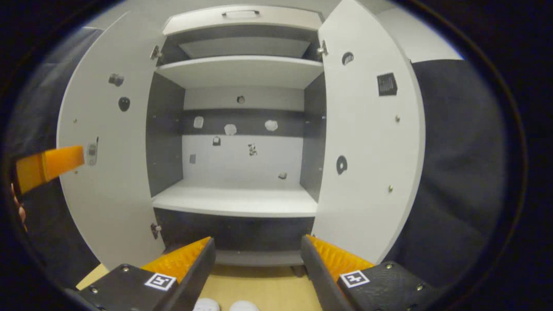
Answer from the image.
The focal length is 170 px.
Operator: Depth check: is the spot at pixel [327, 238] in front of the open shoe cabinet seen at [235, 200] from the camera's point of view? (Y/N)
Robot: Y
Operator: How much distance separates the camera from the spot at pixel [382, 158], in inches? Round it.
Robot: 8 in
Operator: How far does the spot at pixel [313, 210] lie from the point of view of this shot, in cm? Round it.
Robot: 43 cm
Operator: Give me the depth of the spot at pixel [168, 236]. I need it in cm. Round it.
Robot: 40 cm
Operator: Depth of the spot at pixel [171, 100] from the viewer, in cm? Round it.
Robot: 48 cm
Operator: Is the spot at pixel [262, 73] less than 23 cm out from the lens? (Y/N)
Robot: N
